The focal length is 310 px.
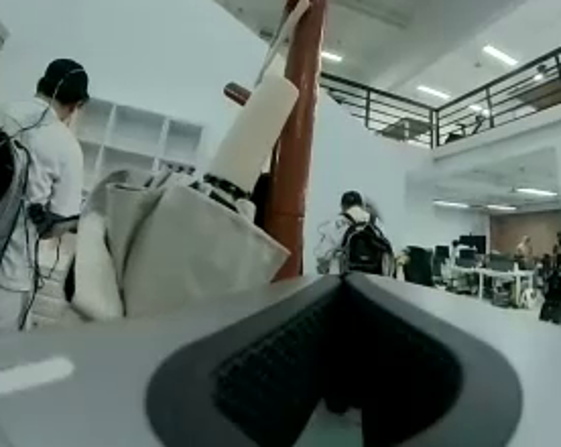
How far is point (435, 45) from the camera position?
4.740 m

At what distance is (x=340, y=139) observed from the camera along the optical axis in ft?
8.657

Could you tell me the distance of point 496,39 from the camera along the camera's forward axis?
4103 mm

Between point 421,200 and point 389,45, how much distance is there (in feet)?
10.688

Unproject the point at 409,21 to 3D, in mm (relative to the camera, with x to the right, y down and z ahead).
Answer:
(2311, -3657, 4444)

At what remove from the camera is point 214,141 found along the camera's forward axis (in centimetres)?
225.2

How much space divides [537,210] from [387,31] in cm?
543.0

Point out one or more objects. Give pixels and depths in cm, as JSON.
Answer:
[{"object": "rack", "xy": [301, 86], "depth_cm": 23.9}]

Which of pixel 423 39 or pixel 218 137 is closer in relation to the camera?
pixel 218 137

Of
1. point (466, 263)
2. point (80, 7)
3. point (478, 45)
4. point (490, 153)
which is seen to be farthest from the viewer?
point (466, 263)

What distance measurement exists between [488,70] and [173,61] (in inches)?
244.94

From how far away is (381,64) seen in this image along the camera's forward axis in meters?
5.875

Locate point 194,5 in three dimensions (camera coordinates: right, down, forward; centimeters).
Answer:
(-84.9, -182.0, 223.9)

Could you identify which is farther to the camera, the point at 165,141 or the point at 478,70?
the point at 478,70

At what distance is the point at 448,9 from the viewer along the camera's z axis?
12.636 feet

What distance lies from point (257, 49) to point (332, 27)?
12.472ft

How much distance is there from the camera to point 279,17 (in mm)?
5223

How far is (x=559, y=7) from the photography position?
2847 millimetres
